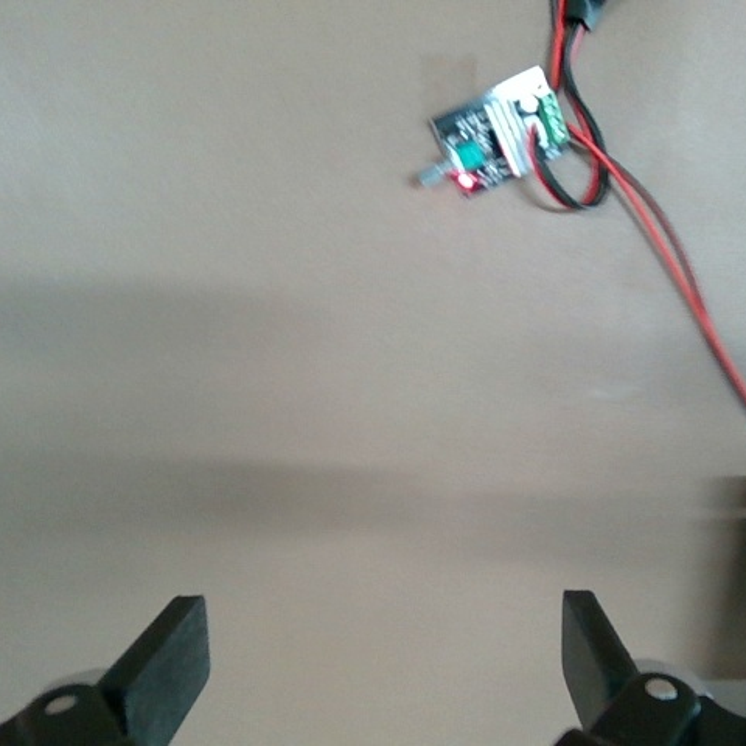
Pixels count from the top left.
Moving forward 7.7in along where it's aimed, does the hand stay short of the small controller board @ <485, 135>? No
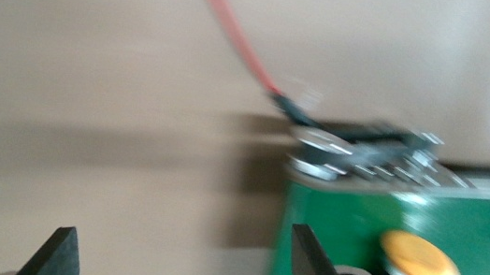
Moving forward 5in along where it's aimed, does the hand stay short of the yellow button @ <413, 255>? No
